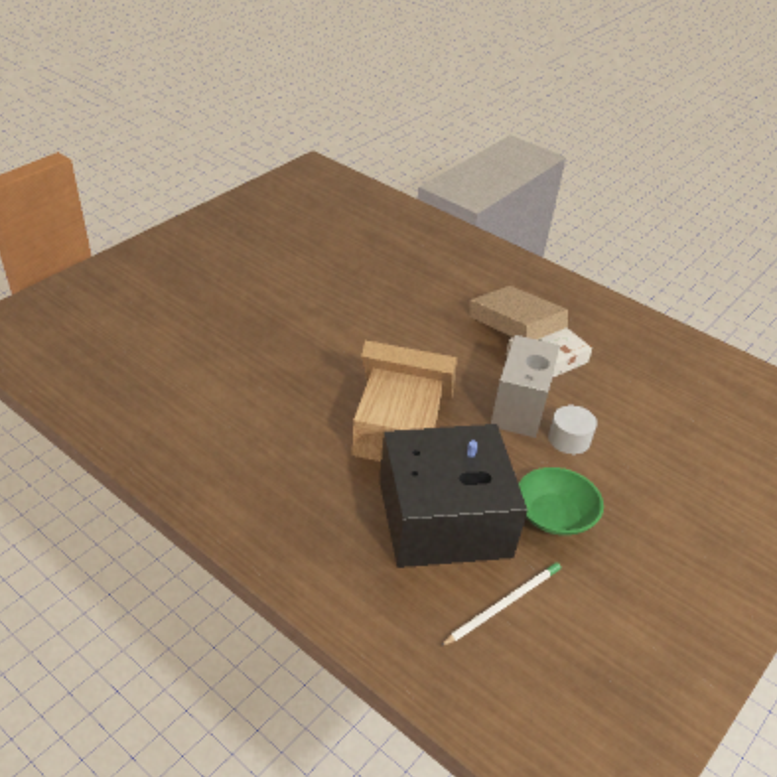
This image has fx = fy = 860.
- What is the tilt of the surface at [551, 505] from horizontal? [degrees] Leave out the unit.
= 0
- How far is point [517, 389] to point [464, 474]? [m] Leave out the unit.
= 0.144
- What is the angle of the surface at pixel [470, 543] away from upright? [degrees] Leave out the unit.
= 0
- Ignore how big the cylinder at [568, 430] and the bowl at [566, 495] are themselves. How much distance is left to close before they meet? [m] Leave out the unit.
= 0.049
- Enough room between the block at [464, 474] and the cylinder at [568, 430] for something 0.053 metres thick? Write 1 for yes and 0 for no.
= 1
